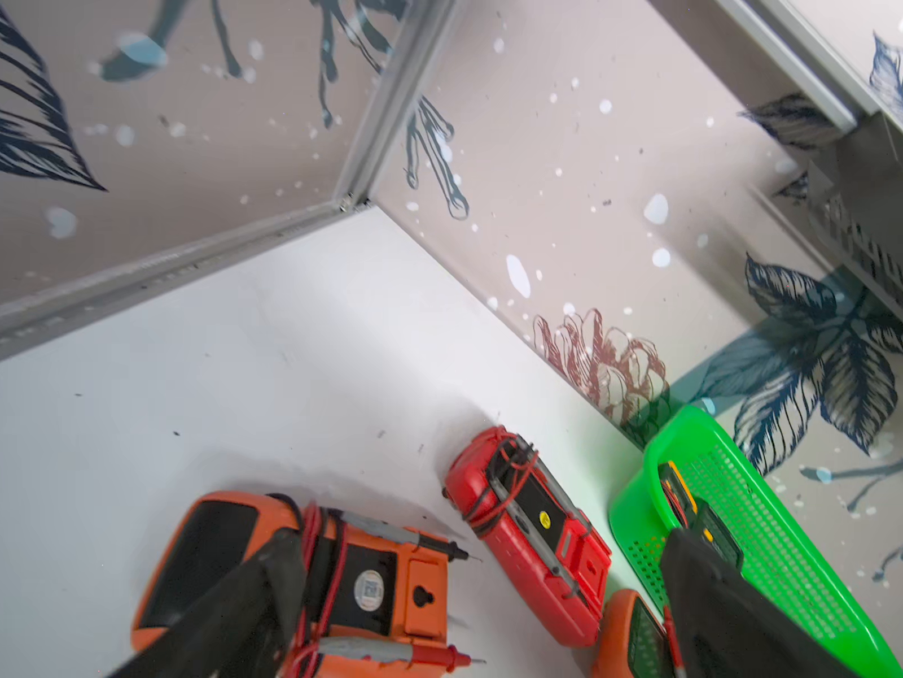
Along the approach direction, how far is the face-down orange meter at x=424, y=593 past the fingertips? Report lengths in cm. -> It's 9.0 cm.
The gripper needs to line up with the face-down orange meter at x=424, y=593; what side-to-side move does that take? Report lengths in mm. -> Estimate: 40 mm to the left.
